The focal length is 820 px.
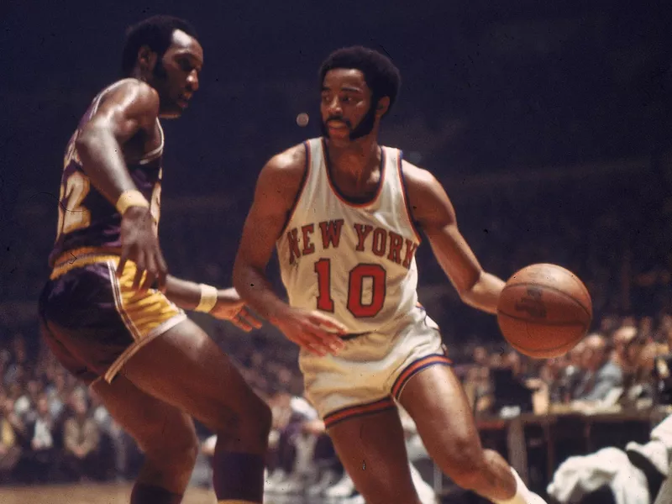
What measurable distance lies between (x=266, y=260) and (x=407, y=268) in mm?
612

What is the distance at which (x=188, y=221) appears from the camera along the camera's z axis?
18906 mm

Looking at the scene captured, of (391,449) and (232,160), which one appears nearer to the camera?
(391,449)

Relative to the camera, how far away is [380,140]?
1717cm

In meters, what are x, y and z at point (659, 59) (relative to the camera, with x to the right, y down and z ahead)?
(5.42, -3.23, 13.69)

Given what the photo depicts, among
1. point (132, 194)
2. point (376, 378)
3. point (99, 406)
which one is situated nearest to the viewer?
point (132, 194)

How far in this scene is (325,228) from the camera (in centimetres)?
336

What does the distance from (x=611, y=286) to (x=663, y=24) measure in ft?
13.7

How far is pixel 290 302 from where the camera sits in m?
3.35

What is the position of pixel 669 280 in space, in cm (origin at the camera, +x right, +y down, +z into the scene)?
(471, 40, 1152)

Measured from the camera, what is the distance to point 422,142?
664 inches

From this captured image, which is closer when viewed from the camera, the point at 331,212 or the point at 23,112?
the point at 331,212

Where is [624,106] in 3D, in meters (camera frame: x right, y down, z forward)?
(5.13, -2.59, 14.52)

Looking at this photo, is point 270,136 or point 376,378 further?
point 270,136

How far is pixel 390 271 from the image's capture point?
3.40m

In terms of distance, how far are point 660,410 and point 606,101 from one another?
32.3 ft

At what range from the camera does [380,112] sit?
355cm

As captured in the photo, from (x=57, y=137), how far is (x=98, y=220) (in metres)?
13.9

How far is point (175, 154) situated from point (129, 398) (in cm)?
1501

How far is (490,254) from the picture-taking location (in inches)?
606

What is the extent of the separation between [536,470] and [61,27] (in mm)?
11210

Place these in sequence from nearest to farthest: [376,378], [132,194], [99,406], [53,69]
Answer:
1. [132,194]
2. [376,378]
3. [99,406]
4. [53,69]

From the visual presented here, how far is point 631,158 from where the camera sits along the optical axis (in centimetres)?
1525
